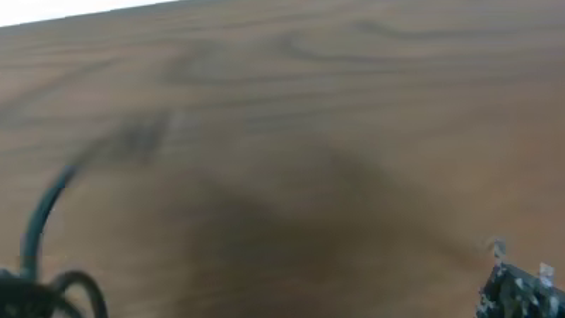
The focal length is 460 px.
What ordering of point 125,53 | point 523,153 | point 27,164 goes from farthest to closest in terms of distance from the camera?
point 125,53
point 523,153
point 27,164

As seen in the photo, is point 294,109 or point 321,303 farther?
point 294,109

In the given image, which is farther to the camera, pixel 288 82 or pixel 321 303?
pixel 288 82

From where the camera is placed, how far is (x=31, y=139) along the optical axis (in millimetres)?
308

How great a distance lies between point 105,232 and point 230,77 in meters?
0.15

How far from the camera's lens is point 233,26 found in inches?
15.30

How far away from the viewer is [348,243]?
0.925ft

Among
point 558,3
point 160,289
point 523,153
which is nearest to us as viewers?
point 160,289

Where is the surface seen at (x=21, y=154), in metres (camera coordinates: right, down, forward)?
(-0.180, -0.003, 0.300)

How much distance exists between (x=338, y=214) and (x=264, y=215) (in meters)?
0.05

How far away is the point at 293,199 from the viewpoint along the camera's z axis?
0.30 meters

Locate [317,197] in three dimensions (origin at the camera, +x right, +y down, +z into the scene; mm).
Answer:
(21, 24, 299)

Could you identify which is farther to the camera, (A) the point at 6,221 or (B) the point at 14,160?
(B) the point at 14,160

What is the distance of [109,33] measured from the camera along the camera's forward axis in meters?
0.38

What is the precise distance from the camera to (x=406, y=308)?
0.26 meters

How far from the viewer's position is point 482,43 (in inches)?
15.55

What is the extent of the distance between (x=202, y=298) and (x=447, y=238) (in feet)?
0.49

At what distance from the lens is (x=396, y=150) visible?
1.066 feet

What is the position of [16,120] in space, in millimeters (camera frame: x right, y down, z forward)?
(-194, -28, 316)

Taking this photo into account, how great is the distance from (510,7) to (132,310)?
0.40 meters

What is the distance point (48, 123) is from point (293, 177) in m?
0.18

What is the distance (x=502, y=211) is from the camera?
303 millimetres

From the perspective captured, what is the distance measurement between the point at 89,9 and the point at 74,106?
0.11 meters
